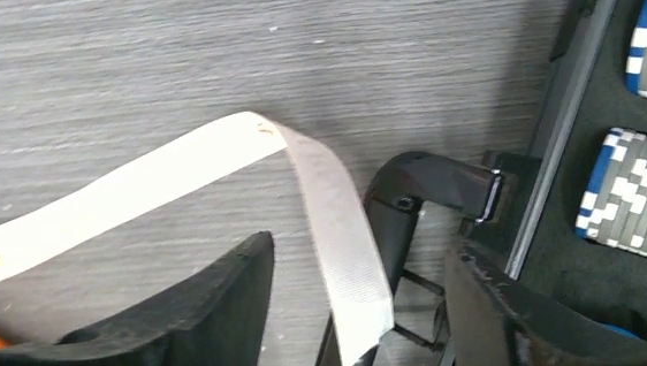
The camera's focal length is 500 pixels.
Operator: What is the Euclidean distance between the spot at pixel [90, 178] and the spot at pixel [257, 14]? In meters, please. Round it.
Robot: The real-world distance between the spot at pixel [90, 178] and the spot at pixel [257, 14] is approximately 0.12 m.
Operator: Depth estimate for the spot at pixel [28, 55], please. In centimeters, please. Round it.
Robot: In camera coordinates, the spot at pixel [28, 55] has a depth of 25 cm.
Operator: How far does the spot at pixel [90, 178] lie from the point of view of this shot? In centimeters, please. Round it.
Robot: The range from the camera to the spot at pixel [90, 178] is 26 cm.
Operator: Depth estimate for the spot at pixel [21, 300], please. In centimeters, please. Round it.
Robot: The camera is separated from the spot at pixel [21, 300] by 27 cm.
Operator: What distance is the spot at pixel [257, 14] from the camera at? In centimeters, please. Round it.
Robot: The camera is separated from the spot at pixel [257, 14] by 23 cm.
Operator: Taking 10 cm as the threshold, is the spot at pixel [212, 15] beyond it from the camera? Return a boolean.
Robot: True
